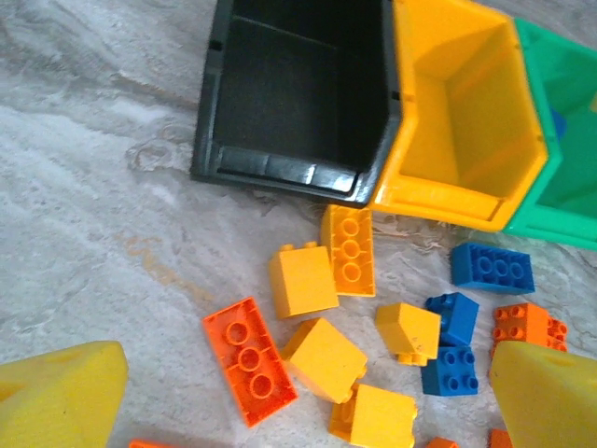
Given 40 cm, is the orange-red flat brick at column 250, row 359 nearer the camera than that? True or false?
true
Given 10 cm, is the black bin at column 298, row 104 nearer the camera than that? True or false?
false
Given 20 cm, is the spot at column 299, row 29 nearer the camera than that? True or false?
false
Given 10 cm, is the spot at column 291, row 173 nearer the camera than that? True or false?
false
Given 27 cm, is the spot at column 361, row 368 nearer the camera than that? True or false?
true
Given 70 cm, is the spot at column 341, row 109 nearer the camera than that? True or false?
true
